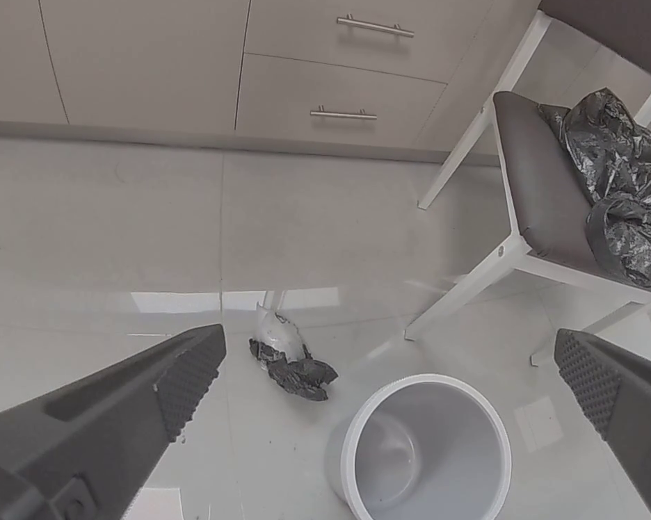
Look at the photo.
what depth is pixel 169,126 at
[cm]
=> ~72.7cm.
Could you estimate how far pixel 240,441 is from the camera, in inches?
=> ~24.6in.
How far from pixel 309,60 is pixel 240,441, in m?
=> ~0.703m.
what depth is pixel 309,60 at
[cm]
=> ~61.7cm.
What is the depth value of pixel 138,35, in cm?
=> ~51.8cm.
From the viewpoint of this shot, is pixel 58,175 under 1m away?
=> Yes.
